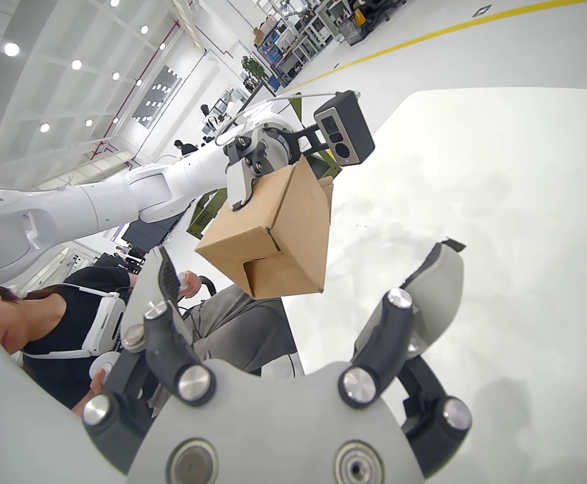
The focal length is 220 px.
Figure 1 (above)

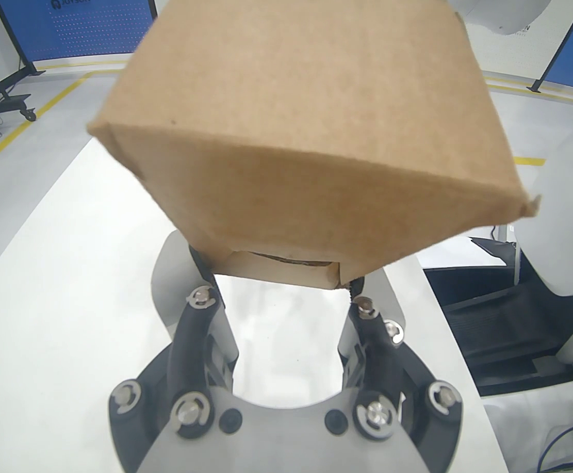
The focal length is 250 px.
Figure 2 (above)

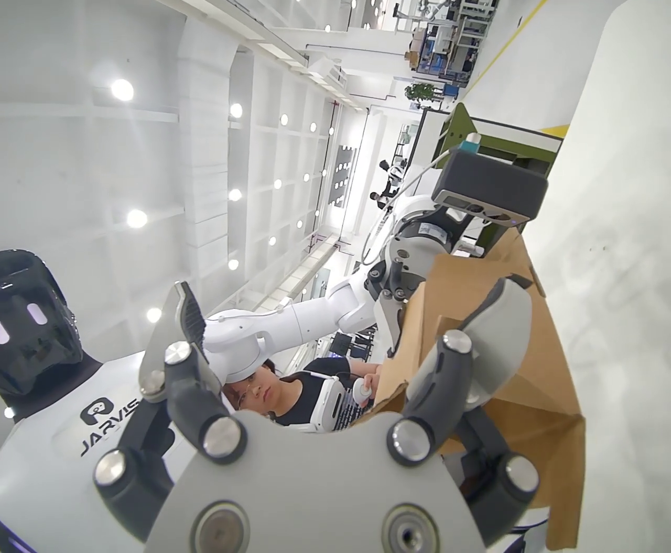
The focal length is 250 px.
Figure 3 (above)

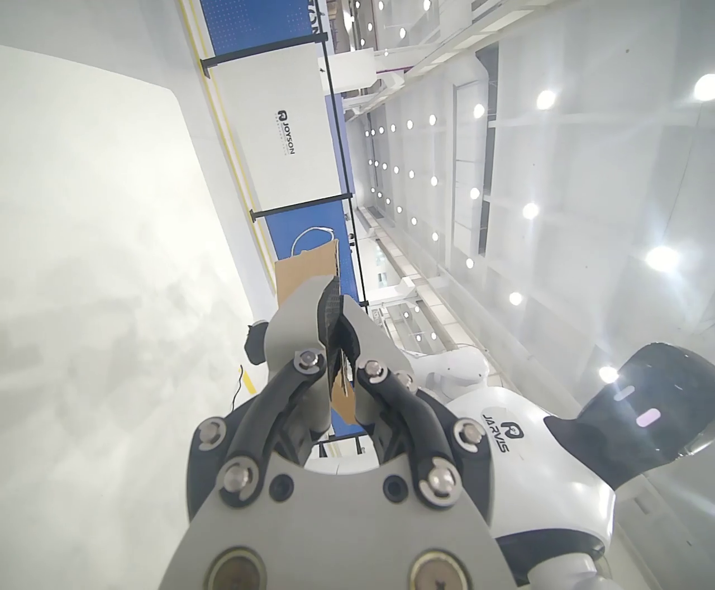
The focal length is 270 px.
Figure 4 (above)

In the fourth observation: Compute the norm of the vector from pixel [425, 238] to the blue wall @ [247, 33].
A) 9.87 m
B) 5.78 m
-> B
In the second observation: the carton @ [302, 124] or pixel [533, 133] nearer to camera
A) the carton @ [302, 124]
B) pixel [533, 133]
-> A
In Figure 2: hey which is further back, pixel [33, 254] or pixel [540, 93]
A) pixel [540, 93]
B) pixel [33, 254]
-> A
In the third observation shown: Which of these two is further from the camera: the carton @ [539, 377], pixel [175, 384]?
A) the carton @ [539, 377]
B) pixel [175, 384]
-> A
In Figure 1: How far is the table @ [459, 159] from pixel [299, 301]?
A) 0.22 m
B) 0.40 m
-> B
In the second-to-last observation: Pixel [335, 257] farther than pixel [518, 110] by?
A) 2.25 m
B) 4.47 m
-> B
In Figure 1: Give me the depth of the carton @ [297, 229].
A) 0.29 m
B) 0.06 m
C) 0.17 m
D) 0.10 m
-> C
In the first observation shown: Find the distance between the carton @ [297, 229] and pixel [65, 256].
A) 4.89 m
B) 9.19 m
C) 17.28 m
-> A
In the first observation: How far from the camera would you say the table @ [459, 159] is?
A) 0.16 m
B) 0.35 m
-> B
